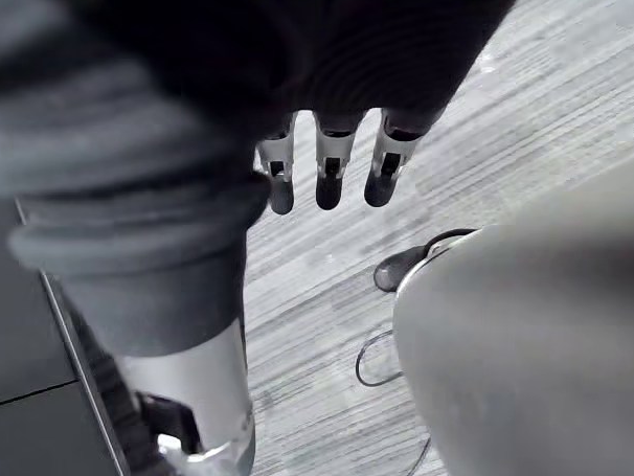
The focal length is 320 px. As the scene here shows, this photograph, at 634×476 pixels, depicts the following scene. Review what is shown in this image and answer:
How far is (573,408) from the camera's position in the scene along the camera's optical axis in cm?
10.2

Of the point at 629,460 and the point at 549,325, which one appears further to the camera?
the point at 549,325

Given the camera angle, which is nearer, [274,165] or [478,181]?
[274,165]

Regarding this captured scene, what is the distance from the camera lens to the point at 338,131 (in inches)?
5.09

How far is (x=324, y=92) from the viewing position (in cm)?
7.4

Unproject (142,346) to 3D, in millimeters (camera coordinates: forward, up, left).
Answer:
(62, -22, 35)

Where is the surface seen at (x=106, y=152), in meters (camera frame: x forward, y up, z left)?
(0.045, 0.012, 0.030)

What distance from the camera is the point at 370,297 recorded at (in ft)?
1.895

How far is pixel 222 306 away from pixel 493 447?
0.124 m

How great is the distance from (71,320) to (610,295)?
610mm

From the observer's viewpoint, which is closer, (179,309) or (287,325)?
(179,309)

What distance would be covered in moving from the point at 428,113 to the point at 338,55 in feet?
0.129

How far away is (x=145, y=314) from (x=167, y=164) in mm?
29

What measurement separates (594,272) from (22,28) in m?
0.166

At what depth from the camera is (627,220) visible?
130 millimetres

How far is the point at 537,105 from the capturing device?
1.733 ft

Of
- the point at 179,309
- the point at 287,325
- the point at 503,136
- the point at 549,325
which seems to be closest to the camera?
the point at 179,309

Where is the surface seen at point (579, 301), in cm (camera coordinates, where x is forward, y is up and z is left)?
(11.6, -2.3, -9.5)

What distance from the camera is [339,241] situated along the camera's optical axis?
1.983 ft

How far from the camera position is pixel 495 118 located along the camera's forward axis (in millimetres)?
546

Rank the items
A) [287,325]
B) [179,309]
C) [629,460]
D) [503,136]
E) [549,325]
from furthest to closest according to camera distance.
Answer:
[287,325], [503,136], [549,325], [629,460], [179,309]

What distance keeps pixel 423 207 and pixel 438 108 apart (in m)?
0.498

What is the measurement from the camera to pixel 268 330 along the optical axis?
0.629m
